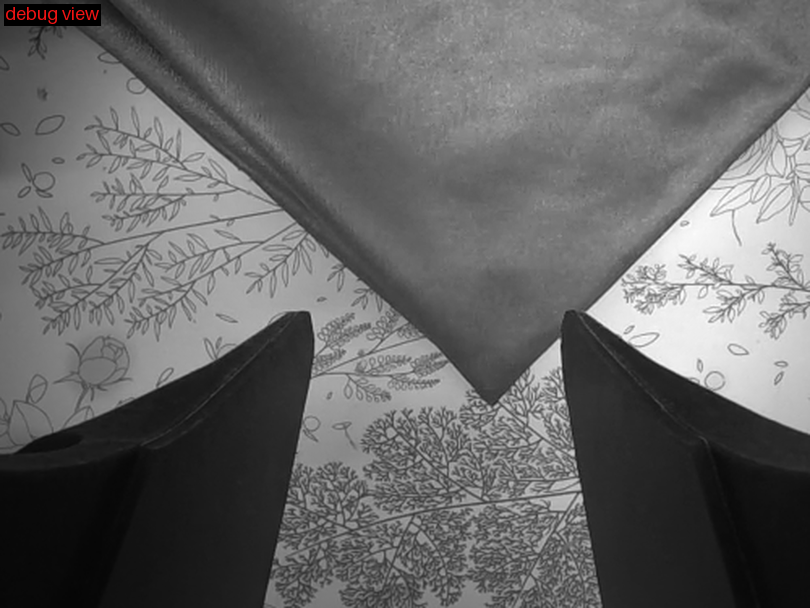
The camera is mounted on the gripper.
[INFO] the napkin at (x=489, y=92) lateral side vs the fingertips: right
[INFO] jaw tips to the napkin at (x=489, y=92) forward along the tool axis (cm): 9.5
